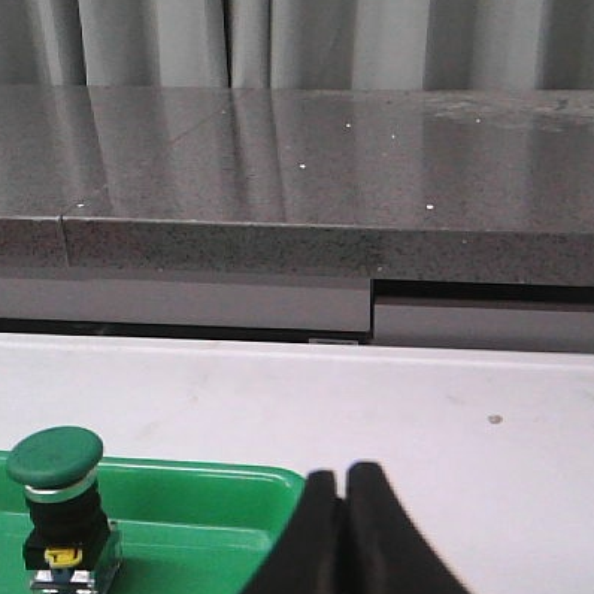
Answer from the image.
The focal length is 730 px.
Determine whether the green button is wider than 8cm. no
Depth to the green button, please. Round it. 31cm
